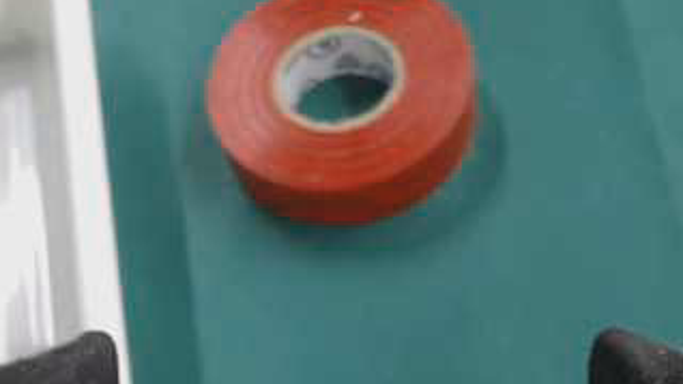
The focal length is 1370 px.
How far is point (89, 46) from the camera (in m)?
0.367
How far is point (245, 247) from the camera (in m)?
0.378
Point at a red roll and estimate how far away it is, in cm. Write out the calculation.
Position in the image: (355, 170)
Endpoints: (207, 98), (475, 98)
Span in pixels = 475 - 207 = 268 px
Physical span ≈ 7.4 cm
Depth = focal length × physical span / span in pixels = 1370 × 7.4 / 268 = 37.8 cm
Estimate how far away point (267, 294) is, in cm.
36.9
